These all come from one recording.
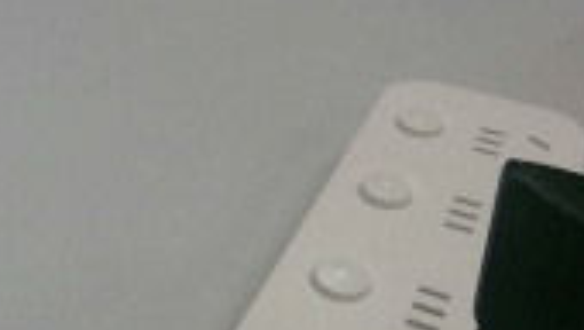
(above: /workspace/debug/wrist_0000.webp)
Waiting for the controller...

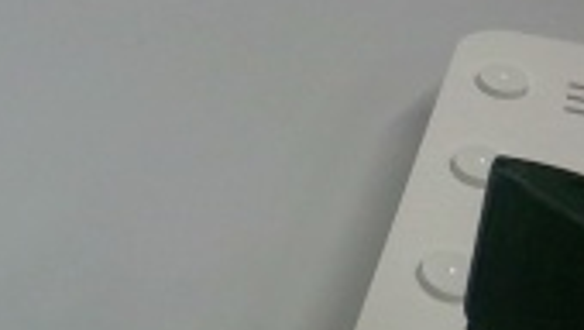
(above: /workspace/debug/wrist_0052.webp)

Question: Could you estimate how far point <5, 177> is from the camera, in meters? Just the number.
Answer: 0.247

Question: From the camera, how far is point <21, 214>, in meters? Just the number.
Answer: 0.233

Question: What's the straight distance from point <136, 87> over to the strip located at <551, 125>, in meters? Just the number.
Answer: 0.147

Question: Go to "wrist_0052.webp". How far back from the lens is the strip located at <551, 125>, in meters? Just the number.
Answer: 0.236

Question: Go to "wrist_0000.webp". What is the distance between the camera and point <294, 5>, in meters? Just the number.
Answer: 0.426

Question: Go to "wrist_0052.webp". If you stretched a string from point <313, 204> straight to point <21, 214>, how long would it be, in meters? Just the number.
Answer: 0.095

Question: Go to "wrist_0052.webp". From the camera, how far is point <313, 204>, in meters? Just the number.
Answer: 0.247

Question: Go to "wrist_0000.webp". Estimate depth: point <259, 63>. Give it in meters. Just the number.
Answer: 0.362

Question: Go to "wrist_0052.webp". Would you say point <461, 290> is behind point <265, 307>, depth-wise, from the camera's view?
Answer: No

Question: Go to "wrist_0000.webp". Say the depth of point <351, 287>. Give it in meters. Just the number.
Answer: 0.193

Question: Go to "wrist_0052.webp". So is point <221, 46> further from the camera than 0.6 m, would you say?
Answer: No

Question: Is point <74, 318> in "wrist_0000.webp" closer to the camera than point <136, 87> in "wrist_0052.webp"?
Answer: Yes

